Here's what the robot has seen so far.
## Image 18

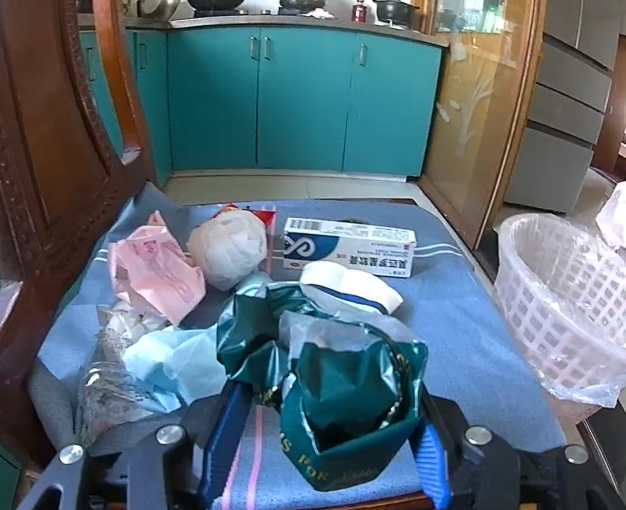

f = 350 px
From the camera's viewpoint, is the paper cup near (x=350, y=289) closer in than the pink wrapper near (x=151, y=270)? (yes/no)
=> no
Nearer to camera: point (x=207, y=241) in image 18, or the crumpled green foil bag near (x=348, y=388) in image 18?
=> the crumpled green foil bag near (x=348, y=388) in image 18
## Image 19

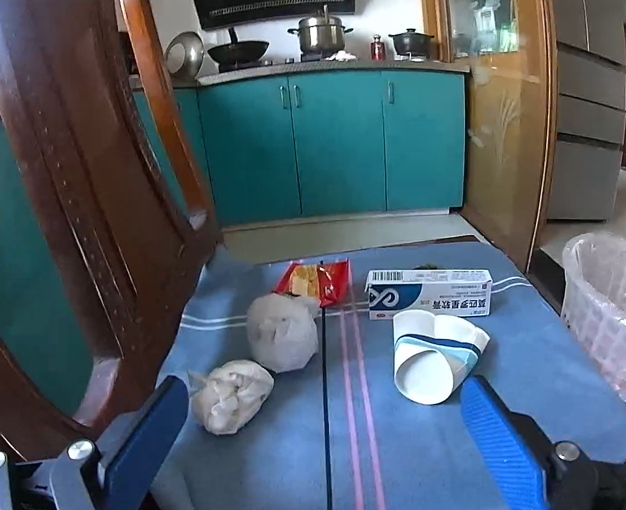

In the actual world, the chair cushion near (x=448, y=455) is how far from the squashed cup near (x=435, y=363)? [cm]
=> ~7.2 cm
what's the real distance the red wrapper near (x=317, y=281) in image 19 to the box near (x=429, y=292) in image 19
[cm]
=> ~13.0 cm
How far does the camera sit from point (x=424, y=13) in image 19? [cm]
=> ~164.2 cm
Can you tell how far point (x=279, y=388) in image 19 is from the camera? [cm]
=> ~29.0 cm
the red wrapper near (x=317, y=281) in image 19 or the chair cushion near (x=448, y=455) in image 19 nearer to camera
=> the chair cushion
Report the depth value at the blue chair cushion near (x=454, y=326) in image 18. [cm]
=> ~29.5 cm
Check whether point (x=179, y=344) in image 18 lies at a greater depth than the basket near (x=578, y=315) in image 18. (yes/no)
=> no
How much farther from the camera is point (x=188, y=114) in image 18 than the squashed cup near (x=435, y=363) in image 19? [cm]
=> 119.8 cm
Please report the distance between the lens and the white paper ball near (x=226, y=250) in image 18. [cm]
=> ~28.4 cm
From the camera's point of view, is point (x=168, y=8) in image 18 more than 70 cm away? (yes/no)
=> yes
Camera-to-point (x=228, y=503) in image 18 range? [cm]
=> ~15.4 cm
